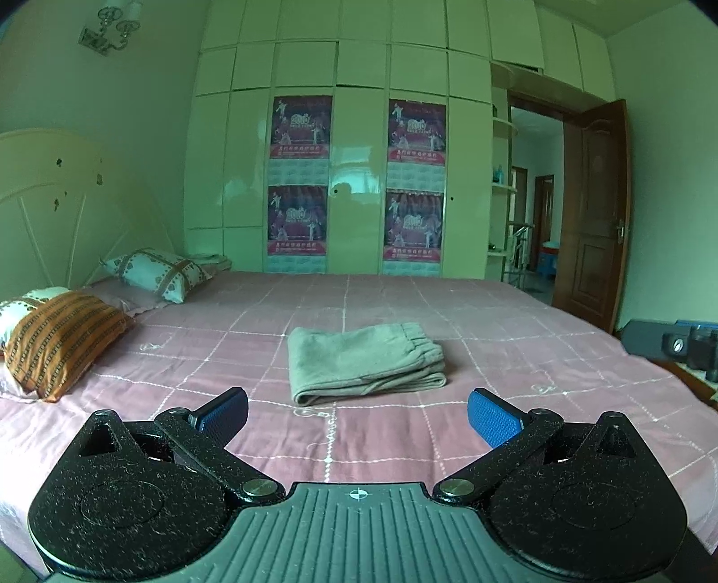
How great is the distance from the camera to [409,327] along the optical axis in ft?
2.428

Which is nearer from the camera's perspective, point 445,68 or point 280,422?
point 280,422

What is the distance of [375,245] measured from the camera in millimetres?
2140

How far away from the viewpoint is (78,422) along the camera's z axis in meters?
0.391

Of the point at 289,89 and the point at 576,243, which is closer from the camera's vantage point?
the point at 289,89

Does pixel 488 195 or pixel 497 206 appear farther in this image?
pixel 497 206

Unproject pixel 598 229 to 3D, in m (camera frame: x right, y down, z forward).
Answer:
(2.023, -0.669, 2.199)

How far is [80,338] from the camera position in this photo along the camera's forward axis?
1.828 feet

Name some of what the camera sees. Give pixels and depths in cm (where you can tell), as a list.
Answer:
- brown wooden door (592, 215): 225.9 cm
- bed (493, 323): 96.1 cm
- pants (365, 361): 65.1 cm
- white patterned pillow (157, 274): 103.8 cm
- orange striped pillow (63, 341)

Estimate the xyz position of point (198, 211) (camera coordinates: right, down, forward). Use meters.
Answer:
(-1.038, -0.656, 1.983)

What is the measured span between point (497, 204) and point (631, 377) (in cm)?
212.4

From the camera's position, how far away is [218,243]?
206.1 centimetres

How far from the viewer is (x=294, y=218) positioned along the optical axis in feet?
6.744

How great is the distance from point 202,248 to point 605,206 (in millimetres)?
3075

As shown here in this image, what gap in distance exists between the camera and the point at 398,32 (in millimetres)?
1650

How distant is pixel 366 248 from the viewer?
2.144 meters

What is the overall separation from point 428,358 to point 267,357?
1.129 ft

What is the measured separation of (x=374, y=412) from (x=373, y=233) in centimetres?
172.0
